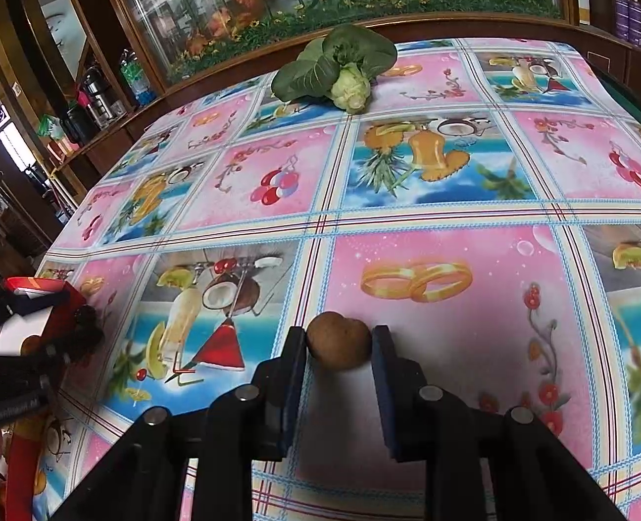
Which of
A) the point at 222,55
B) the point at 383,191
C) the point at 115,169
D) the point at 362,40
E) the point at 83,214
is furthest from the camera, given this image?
the point at 222,55

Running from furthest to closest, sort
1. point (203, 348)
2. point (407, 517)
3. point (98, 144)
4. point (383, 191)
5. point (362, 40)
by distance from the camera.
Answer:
point (98, 144) > point (362, 40) > point (383, 191) > point (203, 348) > point (407, 517)

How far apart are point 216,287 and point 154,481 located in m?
0.14

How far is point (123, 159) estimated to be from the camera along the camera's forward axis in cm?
44.6

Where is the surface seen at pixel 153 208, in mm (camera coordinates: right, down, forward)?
(-176, -54, 283)

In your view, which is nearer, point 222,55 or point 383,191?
point 383,191

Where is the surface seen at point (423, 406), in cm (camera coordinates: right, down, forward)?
(2.6, 3.7, 6.7)

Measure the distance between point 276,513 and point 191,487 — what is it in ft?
0.15

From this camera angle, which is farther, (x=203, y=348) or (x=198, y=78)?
(x=198, y=78)

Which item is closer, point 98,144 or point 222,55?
point 222,55

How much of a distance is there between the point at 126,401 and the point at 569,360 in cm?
23.4

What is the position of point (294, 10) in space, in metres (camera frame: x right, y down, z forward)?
(-0.116, -0.973, 0.889)

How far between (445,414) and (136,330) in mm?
196

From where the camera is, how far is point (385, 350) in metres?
0.09

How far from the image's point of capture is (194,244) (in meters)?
0.21

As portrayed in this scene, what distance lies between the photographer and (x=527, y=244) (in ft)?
0.43

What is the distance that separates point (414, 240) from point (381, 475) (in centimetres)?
11.4

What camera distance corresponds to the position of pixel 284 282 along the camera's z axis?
165mm

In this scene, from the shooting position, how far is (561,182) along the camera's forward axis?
5.83 inches

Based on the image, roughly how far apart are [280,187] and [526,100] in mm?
258

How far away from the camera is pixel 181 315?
17.3 cm

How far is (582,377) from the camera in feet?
0.28

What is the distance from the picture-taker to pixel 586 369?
3.34 inches
